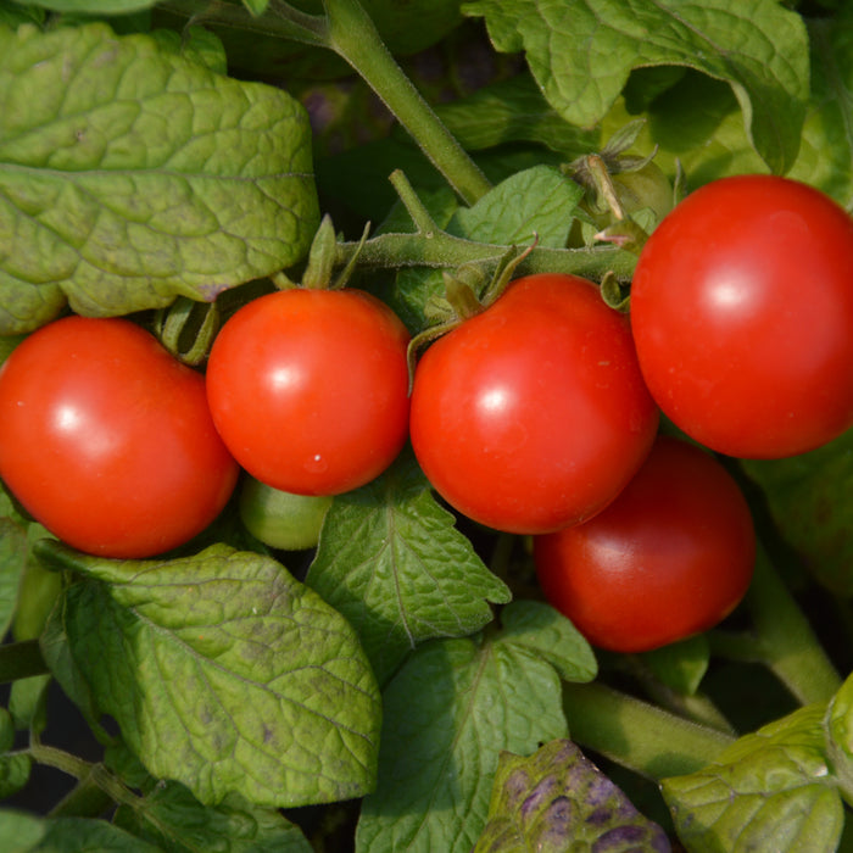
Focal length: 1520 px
Q: how far is it the cherry tomato at (533,408) to the unripe green tomato at (282,516)
A: The distance from the cherry tomato at (533,408) to the unripe green tomato at (282,516) is 4.8cm.
Q: what is distance of the purple tinged leaf at (562,808) to the camera
A: The range from the camera to the purple tinged leaf at (562,808) is 19.2cm.
Q: how far is it the green leaf at (226,674) to the tomato calyx at (466,299)
A: The green leaf at (226,674) and the tomato calyx at (466,299) are 5.9cm apart.
